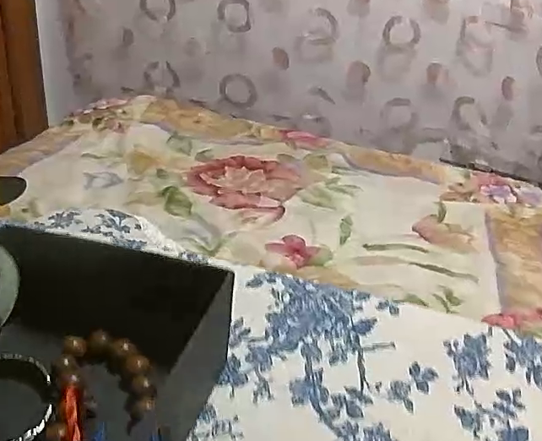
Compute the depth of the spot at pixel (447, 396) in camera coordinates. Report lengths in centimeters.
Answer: ~25.0 centimeters.
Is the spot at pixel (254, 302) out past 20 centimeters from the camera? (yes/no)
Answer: Yes.
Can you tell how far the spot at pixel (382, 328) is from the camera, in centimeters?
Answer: ~29.1 centimeters.
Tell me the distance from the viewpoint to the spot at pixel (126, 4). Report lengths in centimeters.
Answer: ~203.2 centimeters.
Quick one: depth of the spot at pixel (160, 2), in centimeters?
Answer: ~200.7 centimeters.
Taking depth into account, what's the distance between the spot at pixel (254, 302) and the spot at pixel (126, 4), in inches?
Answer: ~81.3 inches.
